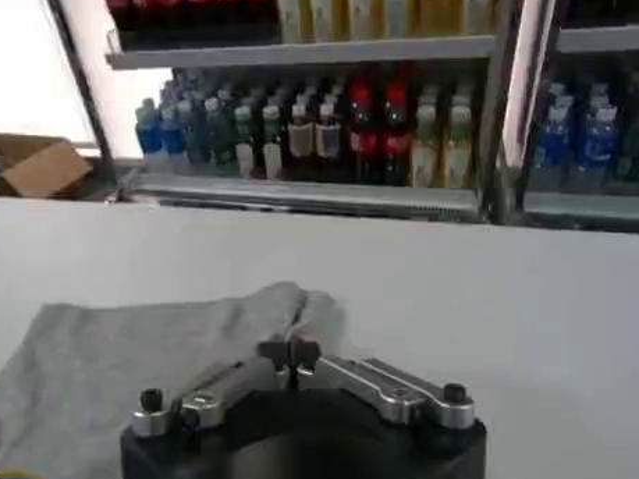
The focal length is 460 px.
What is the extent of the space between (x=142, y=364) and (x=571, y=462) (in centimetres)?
18.4

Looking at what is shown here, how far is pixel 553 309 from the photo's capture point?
9.16 inches

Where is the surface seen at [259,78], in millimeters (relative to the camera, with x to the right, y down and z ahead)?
(-165, -435, 1253)

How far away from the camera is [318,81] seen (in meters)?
1.214

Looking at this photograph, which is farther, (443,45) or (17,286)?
(443,45)

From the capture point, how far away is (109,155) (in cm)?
204.1

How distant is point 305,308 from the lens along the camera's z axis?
243 millimetres

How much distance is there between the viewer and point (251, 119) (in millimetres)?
1120

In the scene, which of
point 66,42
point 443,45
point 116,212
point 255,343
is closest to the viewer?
point 255,343

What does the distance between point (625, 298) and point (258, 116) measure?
1003mm

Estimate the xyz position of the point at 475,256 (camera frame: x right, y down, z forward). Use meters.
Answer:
(0.087, 0.010, 0.270)

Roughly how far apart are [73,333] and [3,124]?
2530mm

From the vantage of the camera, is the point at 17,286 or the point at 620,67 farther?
the point at 620,67

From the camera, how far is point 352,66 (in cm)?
118.1

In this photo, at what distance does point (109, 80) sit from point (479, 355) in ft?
6.644

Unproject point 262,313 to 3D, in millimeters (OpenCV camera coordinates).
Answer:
(-30, 39, 239)

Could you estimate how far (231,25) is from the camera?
1041 mm

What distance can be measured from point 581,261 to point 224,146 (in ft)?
3.355

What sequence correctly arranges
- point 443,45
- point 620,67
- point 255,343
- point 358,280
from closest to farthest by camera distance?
point 255,343
point 358,280
point 443,45
point 620,67

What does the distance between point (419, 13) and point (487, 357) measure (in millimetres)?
876

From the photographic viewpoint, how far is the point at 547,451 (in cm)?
17.5

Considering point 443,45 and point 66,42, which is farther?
point 66,42

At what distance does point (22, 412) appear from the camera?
197 mm
